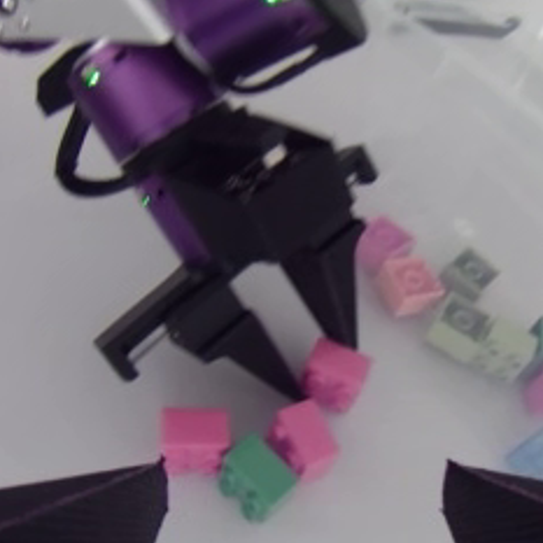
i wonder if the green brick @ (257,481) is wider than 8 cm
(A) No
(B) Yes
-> A
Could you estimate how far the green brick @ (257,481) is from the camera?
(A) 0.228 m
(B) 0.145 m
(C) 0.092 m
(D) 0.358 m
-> A
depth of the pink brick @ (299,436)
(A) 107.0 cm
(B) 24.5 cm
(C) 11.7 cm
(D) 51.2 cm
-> B
